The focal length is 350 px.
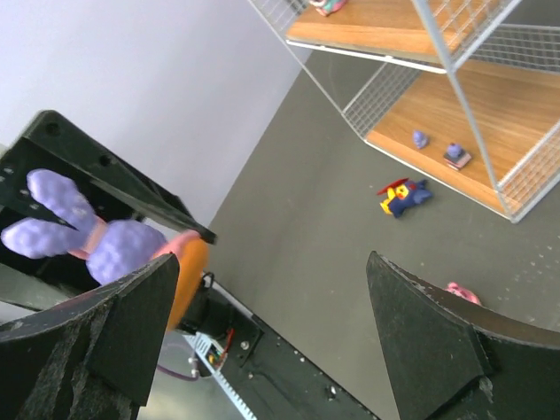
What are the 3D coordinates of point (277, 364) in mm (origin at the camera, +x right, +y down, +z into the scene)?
(-3, 238, 530)

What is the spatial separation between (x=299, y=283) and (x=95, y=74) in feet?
1.910

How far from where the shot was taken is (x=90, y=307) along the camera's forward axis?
0.284ft

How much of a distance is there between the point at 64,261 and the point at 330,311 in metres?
0.385

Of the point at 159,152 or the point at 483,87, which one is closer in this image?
the point at 483,87

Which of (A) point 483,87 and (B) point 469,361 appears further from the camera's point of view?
(A) point 483,87

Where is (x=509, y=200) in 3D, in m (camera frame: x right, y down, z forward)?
(0.273, -0.011, 0.409)

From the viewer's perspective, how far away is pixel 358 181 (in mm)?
605

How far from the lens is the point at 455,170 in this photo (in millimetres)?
473

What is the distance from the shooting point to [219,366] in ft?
1.996

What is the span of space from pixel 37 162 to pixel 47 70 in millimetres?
595

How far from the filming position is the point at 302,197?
68.5 centimetres

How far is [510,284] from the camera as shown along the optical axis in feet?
1.241

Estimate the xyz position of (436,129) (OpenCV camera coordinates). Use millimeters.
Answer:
(239, -123, 529)

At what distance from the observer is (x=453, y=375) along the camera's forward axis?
0.077 metres

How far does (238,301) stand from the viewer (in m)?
0.651

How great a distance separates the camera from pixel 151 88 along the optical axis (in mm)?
768

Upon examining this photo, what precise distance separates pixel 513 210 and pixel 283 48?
28.93 inches

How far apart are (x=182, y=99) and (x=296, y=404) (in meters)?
0.674

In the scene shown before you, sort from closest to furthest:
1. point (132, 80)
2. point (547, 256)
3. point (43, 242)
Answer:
1. point (43, 242)
2. point (547, 256)
3. point (132, 80)

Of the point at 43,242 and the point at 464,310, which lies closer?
the point at 464,310

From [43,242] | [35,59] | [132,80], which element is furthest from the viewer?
[132,80]

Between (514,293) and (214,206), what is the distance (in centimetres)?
69.4
